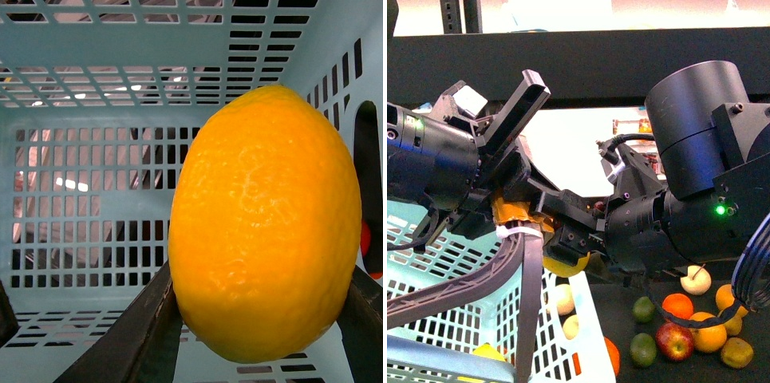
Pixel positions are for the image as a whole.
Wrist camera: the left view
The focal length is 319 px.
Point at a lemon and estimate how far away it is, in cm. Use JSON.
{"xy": [265, 224], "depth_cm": 6.9}
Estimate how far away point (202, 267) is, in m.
0.07
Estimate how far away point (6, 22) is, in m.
0.21
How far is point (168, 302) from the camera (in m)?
0.07
